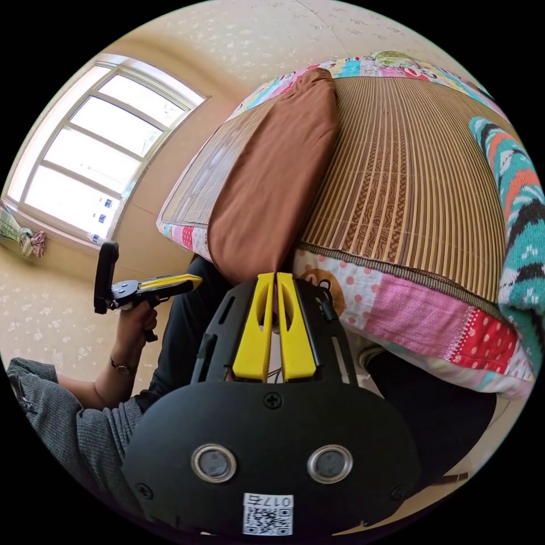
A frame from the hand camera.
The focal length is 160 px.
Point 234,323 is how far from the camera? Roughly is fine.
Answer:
8 centimetres
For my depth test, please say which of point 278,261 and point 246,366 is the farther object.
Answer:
Point 278,261
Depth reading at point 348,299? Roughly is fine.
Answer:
16 centimetres
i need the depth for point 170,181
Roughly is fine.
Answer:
111 centimetres
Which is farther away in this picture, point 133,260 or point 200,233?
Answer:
Point 133,260
